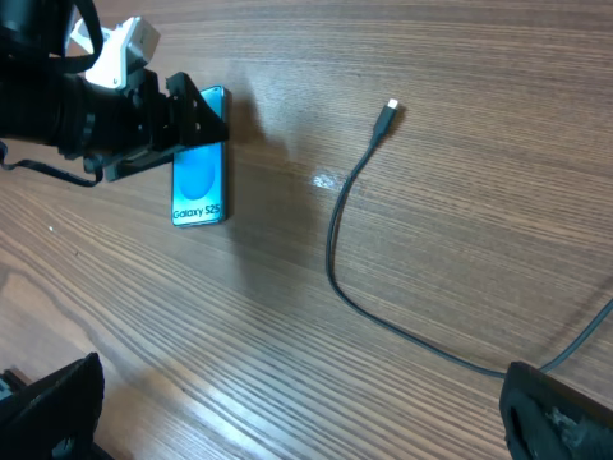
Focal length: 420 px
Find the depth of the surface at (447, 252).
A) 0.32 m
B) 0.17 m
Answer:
A
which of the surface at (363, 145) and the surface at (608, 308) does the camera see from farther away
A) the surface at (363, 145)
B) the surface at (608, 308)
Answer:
A
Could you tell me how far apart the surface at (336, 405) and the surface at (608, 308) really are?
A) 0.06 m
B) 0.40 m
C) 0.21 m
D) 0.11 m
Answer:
C
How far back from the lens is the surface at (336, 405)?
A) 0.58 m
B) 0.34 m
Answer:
B
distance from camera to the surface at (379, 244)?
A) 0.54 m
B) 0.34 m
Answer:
B
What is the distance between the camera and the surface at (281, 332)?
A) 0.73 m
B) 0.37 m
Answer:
B
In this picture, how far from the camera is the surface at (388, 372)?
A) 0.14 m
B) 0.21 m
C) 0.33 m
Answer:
C
